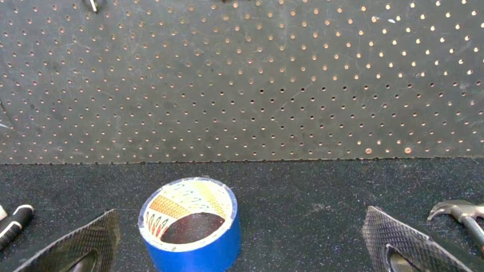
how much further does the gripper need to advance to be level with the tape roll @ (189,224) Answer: About 13.1 cm.
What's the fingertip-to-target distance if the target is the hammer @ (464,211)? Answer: About 27.9 cm.
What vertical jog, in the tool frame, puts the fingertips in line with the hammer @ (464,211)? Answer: Down: 12.0 cm.
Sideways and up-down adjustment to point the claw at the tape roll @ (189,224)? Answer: Left: 6.1 cm, then down: 15.3 cm.
